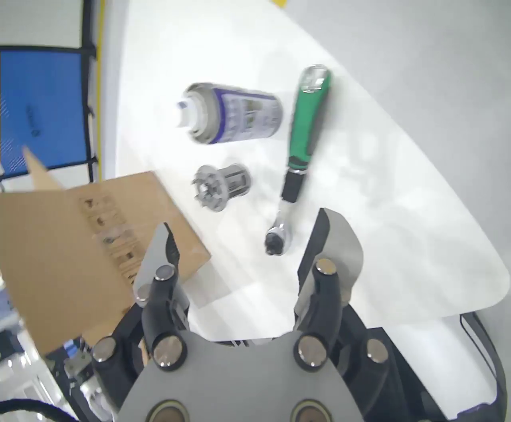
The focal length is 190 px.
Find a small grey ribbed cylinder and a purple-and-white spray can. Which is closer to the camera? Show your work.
Small grey ribbed cylinder: pixel (221, 192), depth ≈ 22.6 cm
Purple-and-white spray can: pixel (235, 116), depth ≈ 15.3 cm
Compare the depths: 15.3 < 22.6
Closer to the camera: purple-and-white spray can
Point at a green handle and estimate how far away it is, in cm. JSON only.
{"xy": [305, 116], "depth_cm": 17.0}
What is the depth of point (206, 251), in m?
0.394
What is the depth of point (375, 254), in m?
0.197
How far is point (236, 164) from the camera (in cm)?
27.1
